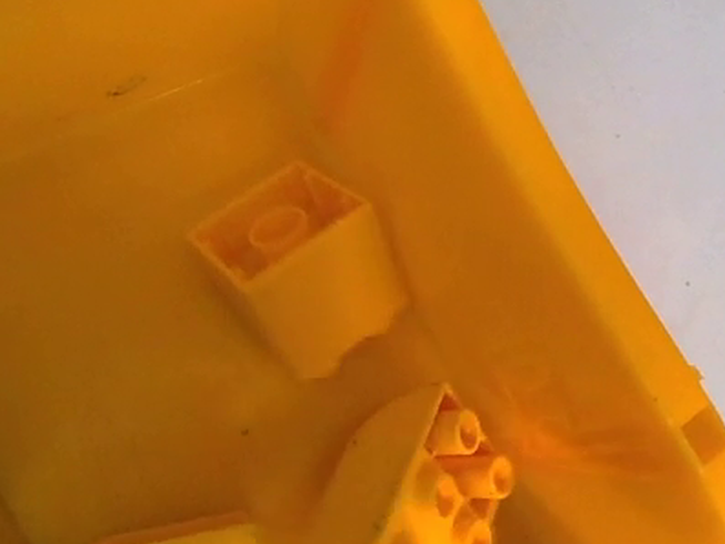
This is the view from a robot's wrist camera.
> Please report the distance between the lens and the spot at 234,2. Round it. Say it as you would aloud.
Fifteen centimetres
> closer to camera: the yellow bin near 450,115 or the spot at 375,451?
The yellow bin near 450,115
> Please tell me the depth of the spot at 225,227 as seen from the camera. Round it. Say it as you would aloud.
Fifteen centimetres
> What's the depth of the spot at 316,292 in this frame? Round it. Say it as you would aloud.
Fifteen centimetres
